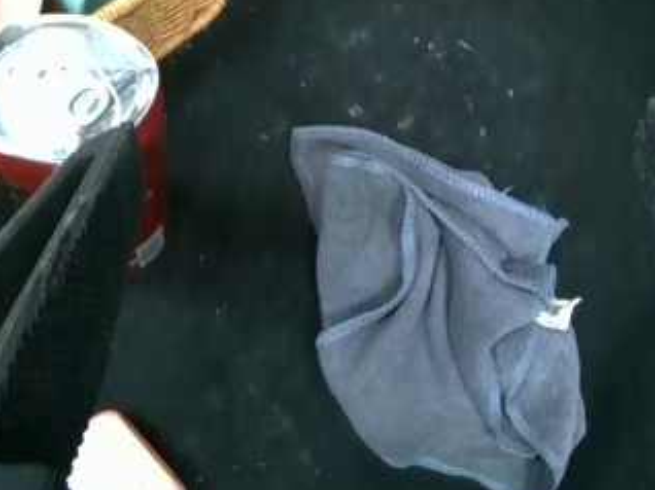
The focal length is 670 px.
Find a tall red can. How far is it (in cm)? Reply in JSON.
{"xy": [62, 81], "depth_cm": 20.2}
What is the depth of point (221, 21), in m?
0.387
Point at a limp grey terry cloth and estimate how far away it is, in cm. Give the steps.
Pixel: (452, 373)
Opposite edges: (425, 157), (457, 474)
Size in the image = sqrt((457 - 425)^2 + (474 - 157)^2) = 319 px
Actual size ≈ 15.3 cm
Distance = focal length * actual size / size in the image = 670 * 15.3 / 319 = 32.1 cm
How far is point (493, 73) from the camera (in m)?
0.411
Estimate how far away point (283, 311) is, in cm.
33.2
